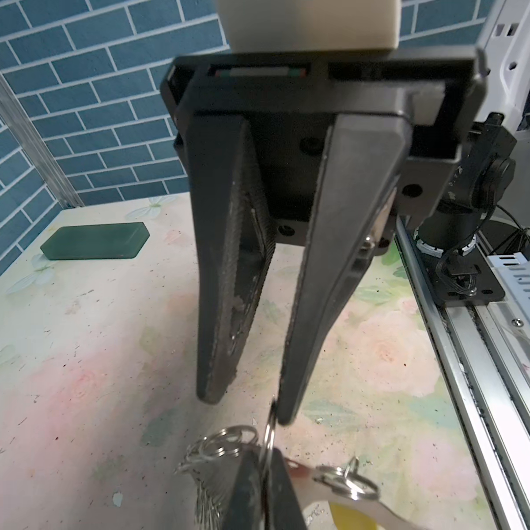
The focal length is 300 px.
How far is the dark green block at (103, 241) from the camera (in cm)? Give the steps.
Real span ≈ 20.4 cm
Opposite edges: (42, 244), (147, 239)
Span in pixels = √((147 - 42)² + (244 - 239)²) = 105 px
Distance from the camera = focal length × real span / span in pixels = 300 × 20.4 / 105 = 58.3 cm
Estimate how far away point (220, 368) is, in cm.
8.5
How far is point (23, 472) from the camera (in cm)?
30.4
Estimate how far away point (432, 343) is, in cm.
32.5
